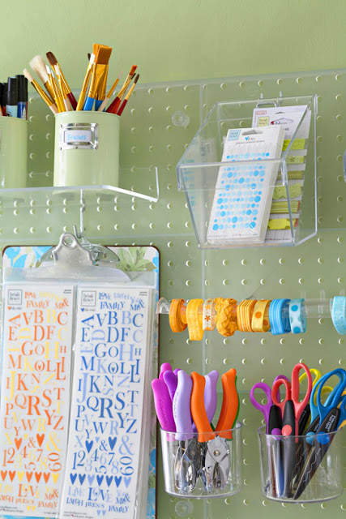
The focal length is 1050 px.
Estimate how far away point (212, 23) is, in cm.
155.7
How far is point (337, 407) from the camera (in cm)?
137.3
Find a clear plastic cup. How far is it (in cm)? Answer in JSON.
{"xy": [202, 465], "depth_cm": 140.1}
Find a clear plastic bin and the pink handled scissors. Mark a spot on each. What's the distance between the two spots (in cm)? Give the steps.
Clear plastic bin: at (238, 188), depth ≈ 140.1 cm
Pink handled scissors: at (292, 400), depth ≈ 139.7 cm
Gap across the image ≈ 29.1 cm
Depth gap = 140.1 − 139.7 = 0.4 cm
Distance = √(gap across the image² + depth gap²) = √(29.1² + 0.4²) = 29.1 cm
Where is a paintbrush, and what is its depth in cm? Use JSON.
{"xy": [98, 76], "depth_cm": 146.4}
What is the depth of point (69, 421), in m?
1.52
